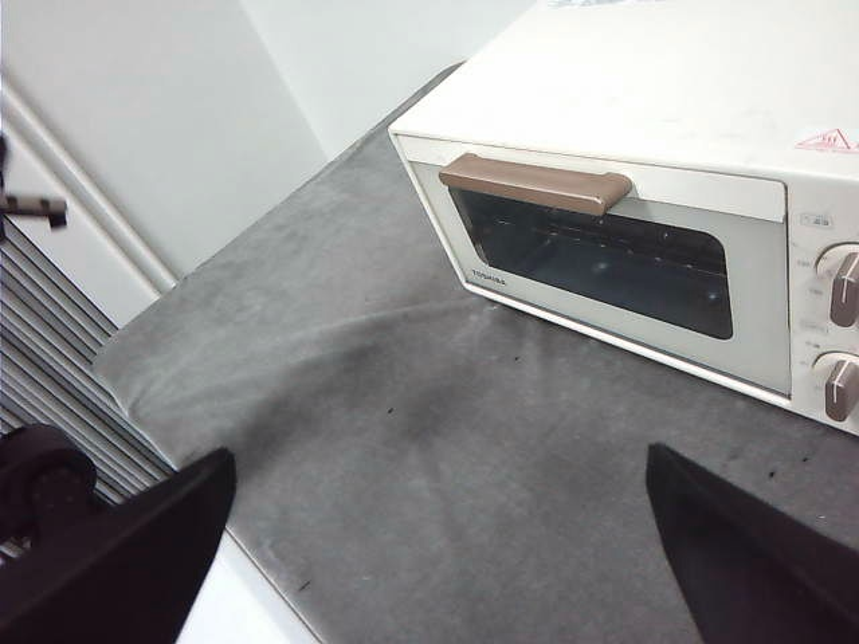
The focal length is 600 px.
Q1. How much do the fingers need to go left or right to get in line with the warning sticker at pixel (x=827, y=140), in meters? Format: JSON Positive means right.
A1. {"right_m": 0.172}

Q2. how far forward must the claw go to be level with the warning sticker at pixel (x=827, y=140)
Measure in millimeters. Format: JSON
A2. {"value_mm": 177}

